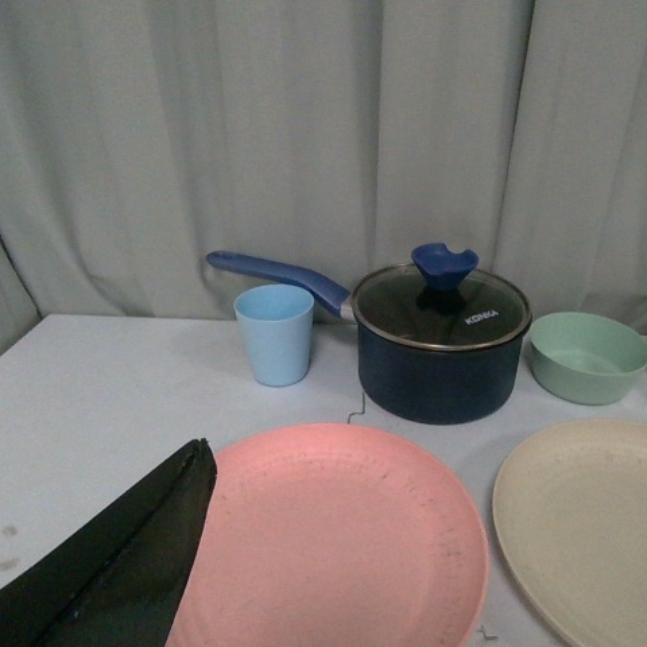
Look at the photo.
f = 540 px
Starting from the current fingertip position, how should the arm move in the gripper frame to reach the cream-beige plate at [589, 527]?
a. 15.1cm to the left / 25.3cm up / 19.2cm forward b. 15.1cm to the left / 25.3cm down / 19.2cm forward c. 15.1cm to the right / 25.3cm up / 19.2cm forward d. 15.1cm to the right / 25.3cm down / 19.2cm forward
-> d
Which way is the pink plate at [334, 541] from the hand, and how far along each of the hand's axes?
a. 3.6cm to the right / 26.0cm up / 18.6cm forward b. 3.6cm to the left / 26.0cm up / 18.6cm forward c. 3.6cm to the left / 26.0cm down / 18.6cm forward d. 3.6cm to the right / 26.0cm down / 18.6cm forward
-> c
